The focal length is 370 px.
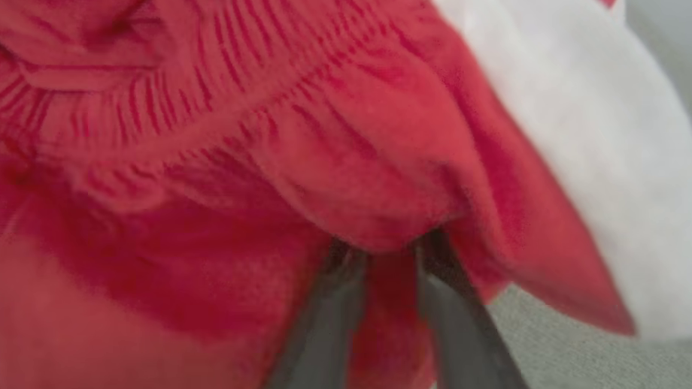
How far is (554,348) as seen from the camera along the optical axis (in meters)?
0.136

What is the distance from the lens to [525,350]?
0.134m

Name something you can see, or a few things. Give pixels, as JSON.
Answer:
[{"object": "garment", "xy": [159, 145]}, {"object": "gathered elastic waistband", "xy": [197, 101]}]

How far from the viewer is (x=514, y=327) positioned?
134mm

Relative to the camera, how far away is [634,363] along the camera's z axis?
0.142 metres

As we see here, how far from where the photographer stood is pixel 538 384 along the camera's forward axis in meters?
0.132
